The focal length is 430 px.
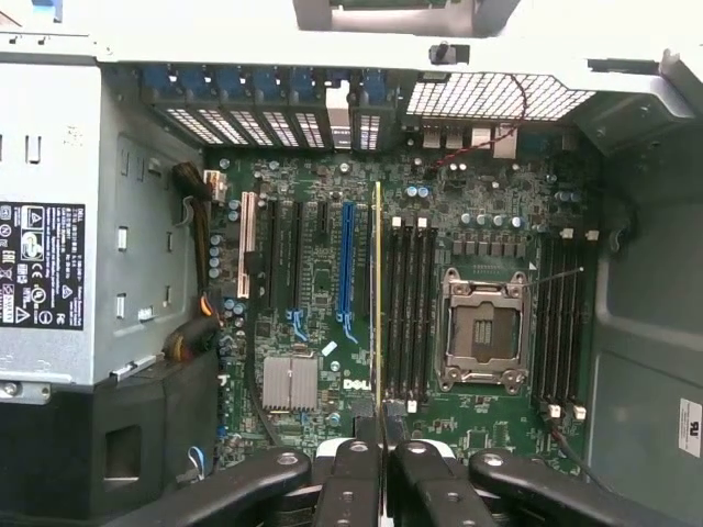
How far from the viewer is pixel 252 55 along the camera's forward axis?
208 mm

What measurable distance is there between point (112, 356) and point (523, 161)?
328 millimetres

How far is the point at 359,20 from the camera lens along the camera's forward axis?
364mm

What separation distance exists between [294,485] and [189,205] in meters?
0.266

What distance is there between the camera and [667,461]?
0.886 feet

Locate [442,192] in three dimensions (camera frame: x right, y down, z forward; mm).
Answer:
(76, -63, 357)

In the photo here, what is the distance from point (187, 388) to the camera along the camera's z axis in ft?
0.925

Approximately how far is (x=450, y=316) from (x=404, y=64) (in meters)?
0.209

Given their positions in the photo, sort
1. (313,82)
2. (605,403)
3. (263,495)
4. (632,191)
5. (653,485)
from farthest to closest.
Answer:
1. (605,403)
2. (632,191)
3. (653,485)
4. (313,82)
5. (263,495)

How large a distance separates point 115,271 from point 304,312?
15.9 centimetres

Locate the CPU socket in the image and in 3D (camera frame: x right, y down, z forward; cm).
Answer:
(480, 329), at (10.8, 5.0, 35.7)

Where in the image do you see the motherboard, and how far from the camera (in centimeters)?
(331, 362), 36.3 centimeters

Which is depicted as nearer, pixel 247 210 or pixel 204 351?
pixel 204 351

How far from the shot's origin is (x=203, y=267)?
1.170 ft

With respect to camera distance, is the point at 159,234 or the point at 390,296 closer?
the point at 159,234

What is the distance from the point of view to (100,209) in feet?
0.724

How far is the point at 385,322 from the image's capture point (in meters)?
0.359

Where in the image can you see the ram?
[378, 286]

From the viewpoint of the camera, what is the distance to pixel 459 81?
0.254 m

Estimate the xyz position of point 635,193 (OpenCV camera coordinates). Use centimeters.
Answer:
(20.9, -5.5, 31.4)
